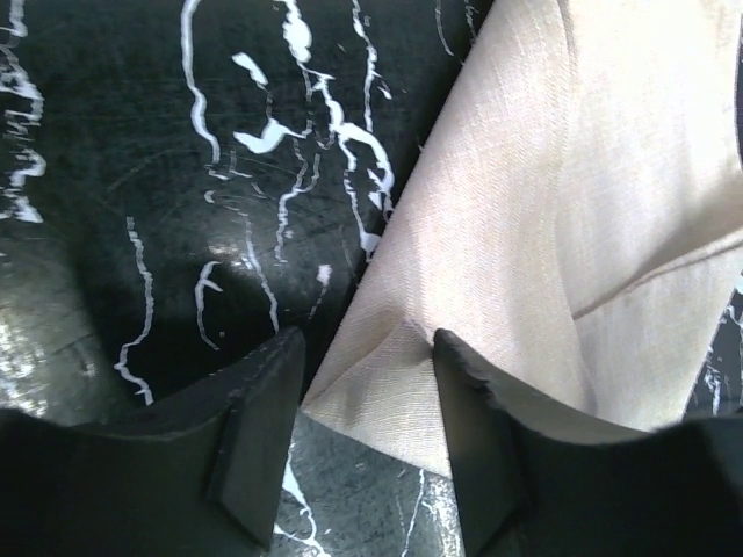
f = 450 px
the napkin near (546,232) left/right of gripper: right
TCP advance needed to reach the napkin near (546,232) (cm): 6.5
